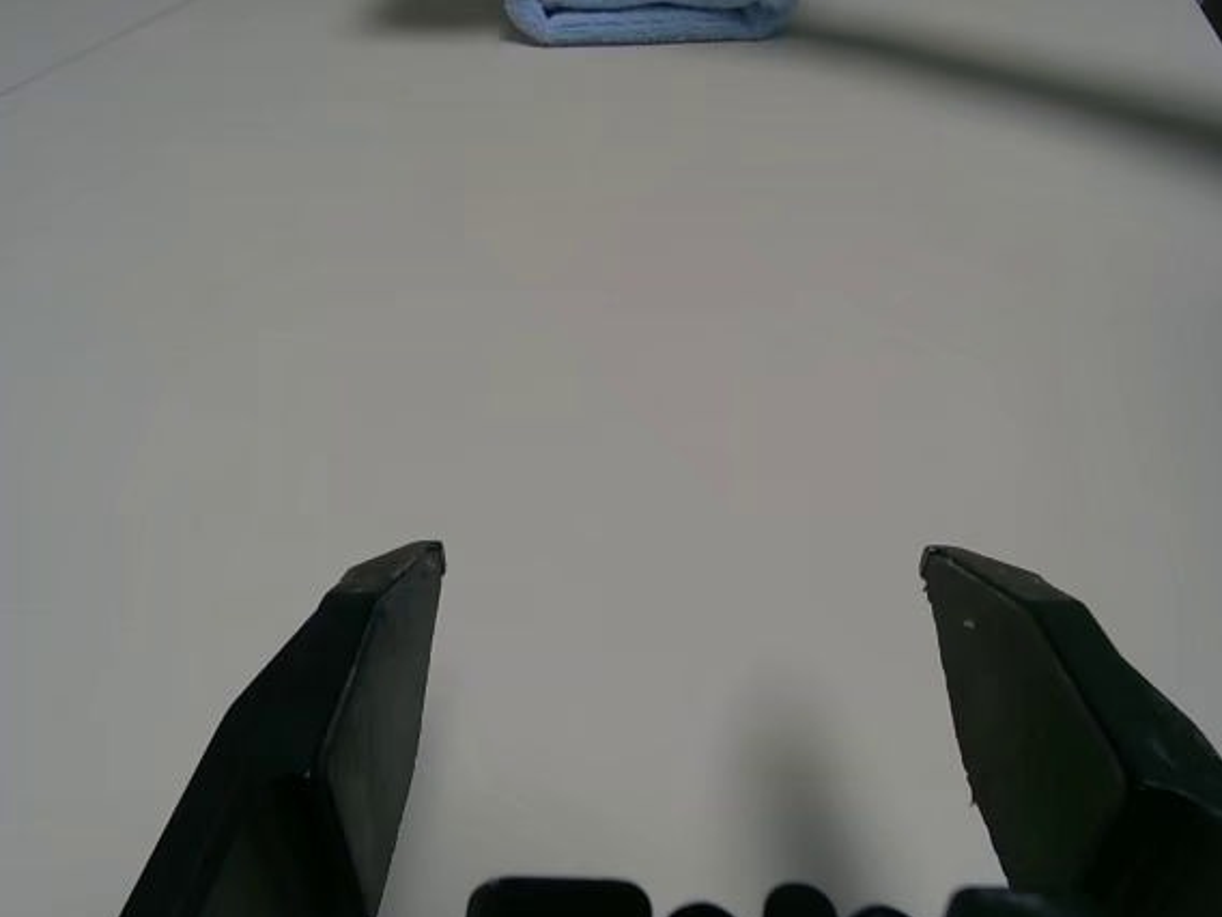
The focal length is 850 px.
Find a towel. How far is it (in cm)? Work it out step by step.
Location: (562, 5)
Edge pixels: (506, 4), (792, 4)
Apparent size = 792 − 506 = 286 px
Real size ≈ 15.3 cm
Depth = focal length × real size ÷ apparent size = 850 × 15.3 ÷ 286 = 45.5 cm
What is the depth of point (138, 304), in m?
0.284
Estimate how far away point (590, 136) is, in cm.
36.3
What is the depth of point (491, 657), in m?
0.180
